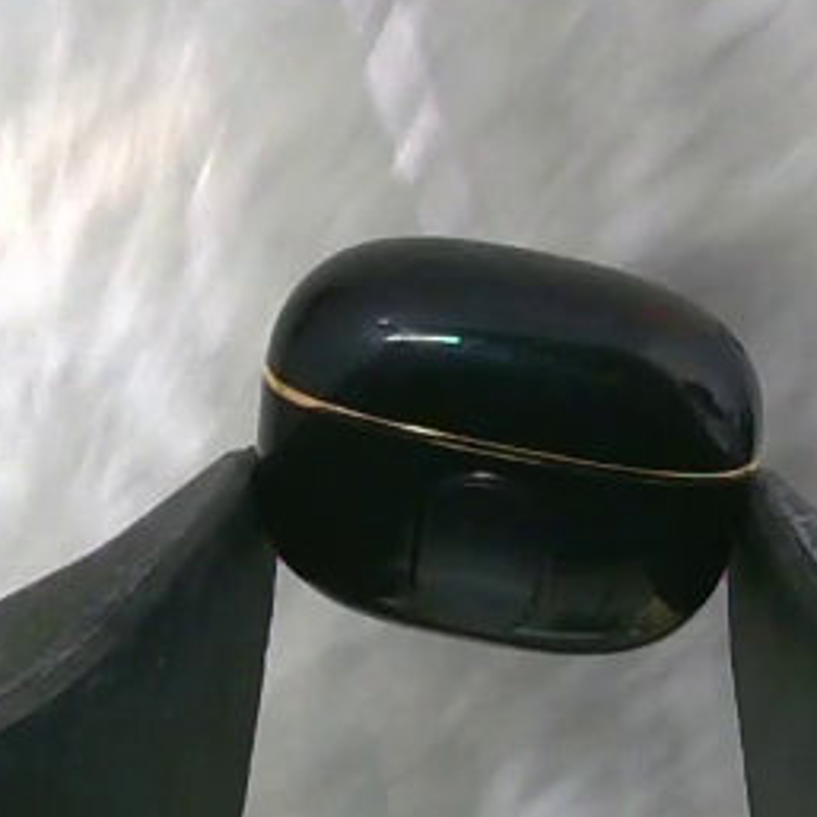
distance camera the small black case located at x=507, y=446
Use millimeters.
124 millimeters.
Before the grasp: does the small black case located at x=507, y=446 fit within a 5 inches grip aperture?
Yes.
